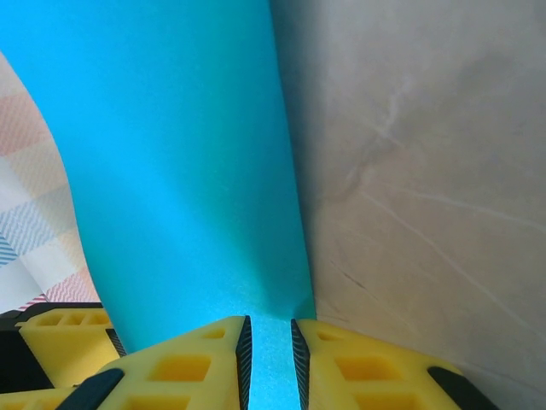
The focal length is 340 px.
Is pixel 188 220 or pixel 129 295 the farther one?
pixel 129 295

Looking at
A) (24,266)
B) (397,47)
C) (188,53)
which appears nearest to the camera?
(397,47)

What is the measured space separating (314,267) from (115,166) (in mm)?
66

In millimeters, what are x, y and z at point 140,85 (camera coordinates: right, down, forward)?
(-30, -28, 77)

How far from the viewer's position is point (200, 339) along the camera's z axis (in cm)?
7.5

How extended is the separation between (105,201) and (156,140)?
43 mm

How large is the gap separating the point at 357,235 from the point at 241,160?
2.7 centimetres

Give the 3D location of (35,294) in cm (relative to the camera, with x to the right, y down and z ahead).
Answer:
(-43.6, 16.4, 61.9)

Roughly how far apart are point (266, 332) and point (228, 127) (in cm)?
5.9

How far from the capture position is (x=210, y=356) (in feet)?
0.224

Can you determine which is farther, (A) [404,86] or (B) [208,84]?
(B) [208,84]

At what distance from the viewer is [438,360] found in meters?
0.065

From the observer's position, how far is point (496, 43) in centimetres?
3.6

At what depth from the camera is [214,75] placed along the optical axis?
0.062 metres

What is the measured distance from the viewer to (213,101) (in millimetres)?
66

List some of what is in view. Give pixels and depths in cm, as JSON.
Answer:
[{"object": "paper", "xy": [171, 170], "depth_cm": 8.5}]

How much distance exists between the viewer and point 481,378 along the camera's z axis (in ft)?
0.199

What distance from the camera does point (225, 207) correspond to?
0.079 m
